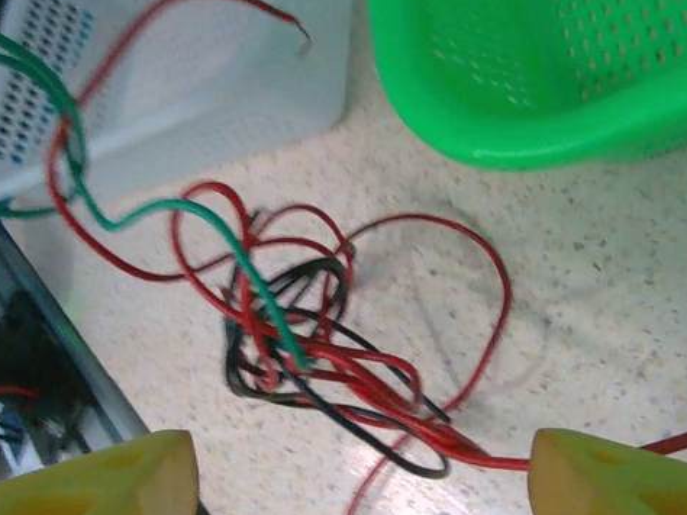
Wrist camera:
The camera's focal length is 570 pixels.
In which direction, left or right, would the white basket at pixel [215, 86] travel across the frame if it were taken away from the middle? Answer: left
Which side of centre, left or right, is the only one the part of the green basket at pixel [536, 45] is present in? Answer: right
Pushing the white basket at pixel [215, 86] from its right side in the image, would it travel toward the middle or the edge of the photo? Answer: the edge
